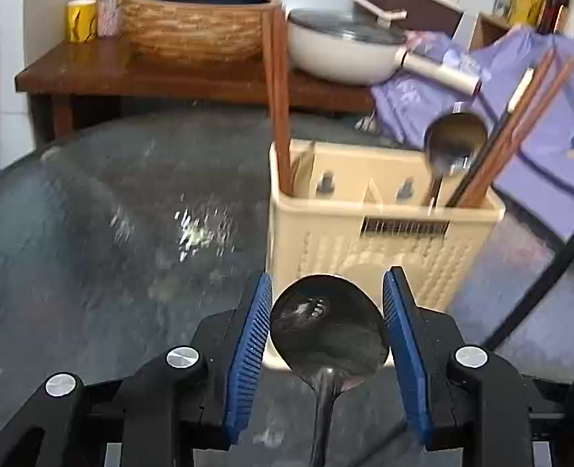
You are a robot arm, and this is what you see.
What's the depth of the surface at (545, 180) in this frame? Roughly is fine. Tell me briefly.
About 73 centimeters.
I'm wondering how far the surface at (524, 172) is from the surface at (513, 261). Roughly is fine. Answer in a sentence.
They're about 40 centimeters apart.
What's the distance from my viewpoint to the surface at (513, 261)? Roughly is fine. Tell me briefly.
45 centimeters.
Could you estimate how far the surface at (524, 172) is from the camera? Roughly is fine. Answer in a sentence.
The camera is 76 centimeters from the surface at (524, 172).
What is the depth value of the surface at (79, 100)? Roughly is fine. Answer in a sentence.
It's 82 centimeters away.
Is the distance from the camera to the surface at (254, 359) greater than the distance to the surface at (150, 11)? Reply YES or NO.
NO.
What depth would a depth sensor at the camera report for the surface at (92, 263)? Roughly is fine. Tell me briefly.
About 37 centimeters from the camera.
